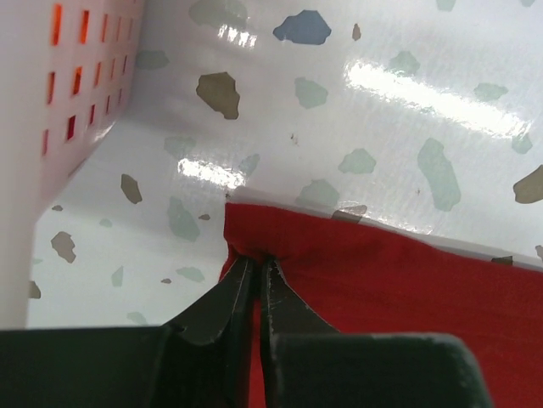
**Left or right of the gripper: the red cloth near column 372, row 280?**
right

